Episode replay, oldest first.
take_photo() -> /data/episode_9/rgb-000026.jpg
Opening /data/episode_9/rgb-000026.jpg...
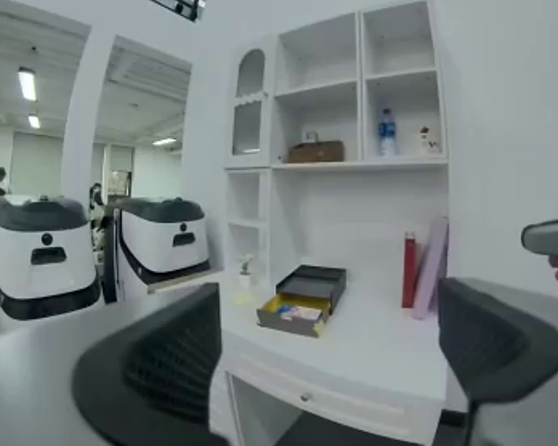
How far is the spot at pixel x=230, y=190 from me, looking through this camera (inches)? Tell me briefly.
The depth of the spot at pixel x=230, y=190 is 47.5 inches.
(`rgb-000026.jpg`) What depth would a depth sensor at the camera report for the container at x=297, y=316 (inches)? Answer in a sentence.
The distance between the lens and the container at x=297, y=316 is 27.3 inches.
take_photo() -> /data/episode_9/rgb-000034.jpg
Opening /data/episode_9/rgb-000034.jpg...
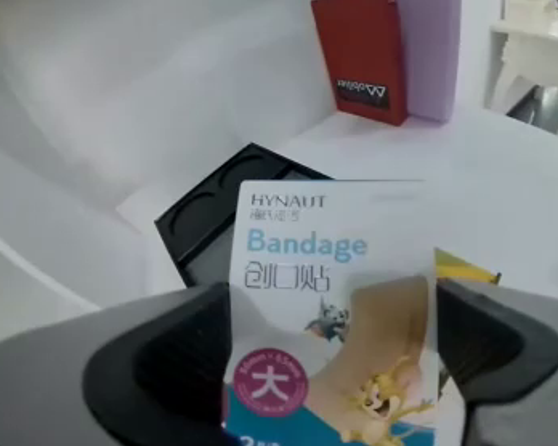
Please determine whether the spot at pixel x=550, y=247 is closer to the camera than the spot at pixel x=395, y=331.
Nope.
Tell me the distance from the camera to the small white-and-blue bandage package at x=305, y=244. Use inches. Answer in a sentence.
The small white-and-blue bandage package at x=305, y=244 has a depth from the camera of 3.9 inches.
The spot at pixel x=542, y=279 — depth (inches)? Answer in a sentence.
From the viewpoint of this photo, the spot at pixel x=542, y=279 is 6.7 inches away.
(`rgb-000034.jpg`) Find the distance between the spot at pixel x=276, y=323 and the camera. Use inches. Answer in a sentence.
From the lens, the spot at pixel x=276, y=323 is about 3.9 inches away.
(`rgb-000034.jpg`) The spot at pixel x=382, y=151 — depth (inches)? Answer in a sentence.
The spot at pixel x=382, y=151 lies at roughly 15.1 inches from the camera.
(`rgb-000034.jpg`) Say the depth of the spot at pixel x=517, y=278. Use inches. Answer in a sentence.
The spot at pixel x=517, y=278 has a depth from the camera of 7.4 inches.
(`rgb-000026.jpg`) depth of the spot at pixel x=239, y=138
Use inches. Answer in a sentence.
The estimated depth of the spot at pixel x=239, y=138 from the camera is 44.0 inches.
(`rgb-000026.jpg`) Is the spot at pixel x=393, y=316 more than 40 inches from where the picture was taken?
Nope.
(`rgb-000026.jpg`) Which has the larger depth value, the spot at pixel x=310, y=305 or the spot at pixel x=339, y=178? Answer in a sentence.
Measured from the camera, the farther of the spot at pixel x=310, y=305 and the spot at pixel x=339, y=178 is the spot at pixel x=339, y=178.
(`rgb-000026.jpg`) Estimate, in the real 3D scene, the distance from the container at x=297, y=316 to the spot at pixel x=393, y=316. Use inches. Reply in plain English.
Straight-line distance, the container at x=297, y=316 to the spot at pixel x=393, y=316: 12.9 inches.
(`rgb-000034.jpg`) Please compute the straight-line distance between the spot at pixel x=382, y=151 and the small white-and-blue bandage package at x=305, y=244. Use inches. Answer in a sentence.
As the crow flies, the spot at pixel x=382, y=151 to the small white-and-blue bandage package at x=305, y=244 is 14.0 inches.
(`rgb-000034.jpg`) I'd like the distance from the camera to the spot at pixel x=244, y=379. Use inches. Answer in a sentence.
The camera sees the spot at pixel x=244, y=379 at a depth of 3.8 inches.
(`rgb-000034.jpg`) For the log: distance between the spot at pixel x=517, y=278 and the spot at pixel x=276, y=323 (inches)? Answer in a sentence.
The Euclidean distance from the spot at pixel x=517, y=278 to the spot at pixel x=276, y=323 measures 10.6 inches.
